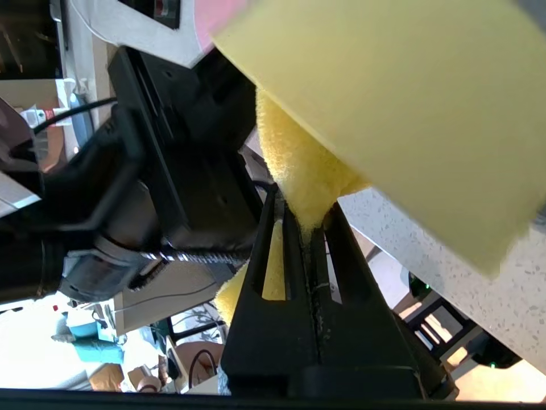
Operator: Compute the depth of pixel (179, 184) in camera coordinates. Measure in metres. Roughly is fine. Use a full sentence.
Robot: The depth of pixel (179, 184) is 0.15 m.
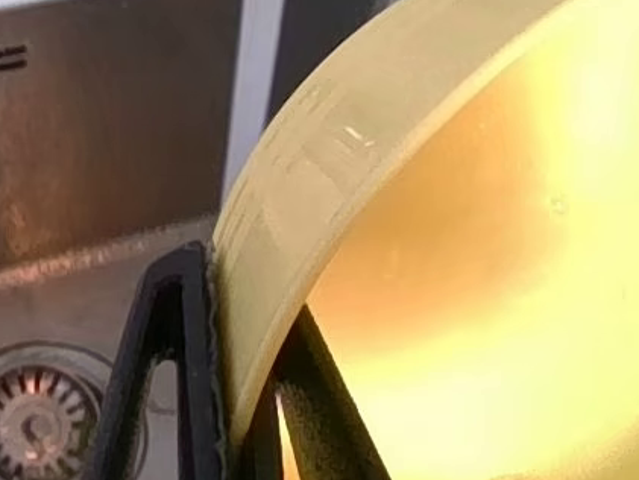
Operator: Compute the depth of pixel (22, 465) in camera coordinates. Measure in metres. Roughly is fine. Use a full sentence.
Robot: The depth of pixel (22, 465) is 0.51 m.
